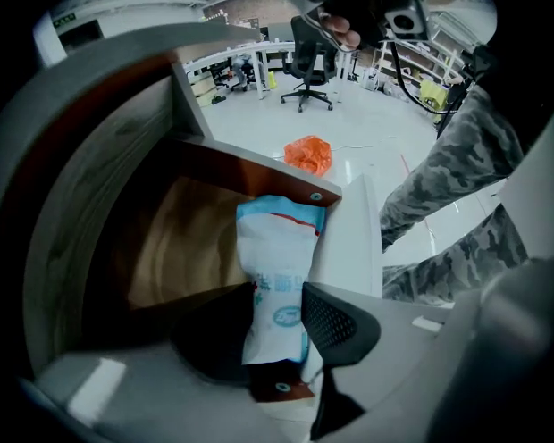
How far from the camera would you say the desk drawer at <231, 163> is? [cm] 11.3 cm.
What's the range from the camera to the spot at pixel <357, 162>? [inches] 36.3 in.
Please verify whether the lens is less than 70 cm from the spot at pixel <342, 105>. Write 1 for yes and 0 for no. 0
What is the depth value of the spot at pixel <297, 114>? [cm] 127.9 cm.
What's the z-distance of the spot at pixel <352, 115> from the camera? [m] 1.237 m.
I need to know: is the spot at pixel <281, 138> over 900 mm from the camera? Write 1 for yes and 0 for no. 1
